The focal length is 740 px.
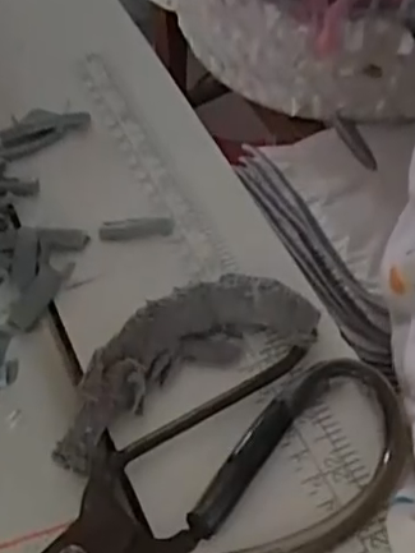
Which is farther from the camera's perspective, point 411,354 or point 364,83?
point 364,83

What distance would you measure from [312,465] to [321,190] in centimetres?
44.4

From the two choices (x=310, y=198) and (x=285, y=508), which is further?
(x=310, y=198)

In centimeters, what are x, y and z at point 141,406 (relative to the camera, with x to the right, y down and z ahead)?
(-2.4, 4.8, 26.8)

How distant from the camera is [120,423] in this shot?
26.8 cm

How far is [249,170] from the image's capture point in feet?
2.448

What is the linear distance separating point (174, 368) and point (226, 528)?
6.4 centimetres

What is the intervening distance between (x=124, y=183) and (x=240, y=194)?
1.325 ft

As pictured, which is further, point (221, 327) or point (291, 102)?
point (291, 102)

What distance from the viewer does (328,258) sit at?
636 millimetres

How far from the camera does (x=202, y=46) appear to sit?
0.830m

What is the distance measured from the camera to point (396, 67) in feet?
2.310

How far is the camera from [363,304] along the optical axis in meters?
0.619

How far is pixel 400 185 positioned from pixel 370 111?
106 mm

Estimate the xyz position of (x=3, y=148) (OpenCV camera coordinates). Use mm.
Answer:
(-97, -60, 356)

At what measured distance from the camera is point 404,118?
74.5 centimetres

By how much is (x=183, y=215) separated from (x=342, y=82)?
0.436m

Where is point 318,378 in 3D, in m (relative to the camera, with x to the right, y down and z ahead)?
(0.041, 0.037, 0.270)

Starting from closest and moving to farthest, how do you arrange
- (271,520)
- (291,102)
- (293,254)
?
(271,520), (293,254), (291,102)

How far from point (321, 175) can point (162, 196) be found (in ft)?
1.255

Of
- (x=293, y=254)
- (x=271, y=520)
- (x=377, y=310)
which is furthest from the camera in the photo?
(x=293, y=254)

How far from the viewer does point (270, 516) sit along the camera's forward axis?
0.807ft

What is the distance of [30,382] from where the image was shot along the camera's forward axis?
279 millimetres
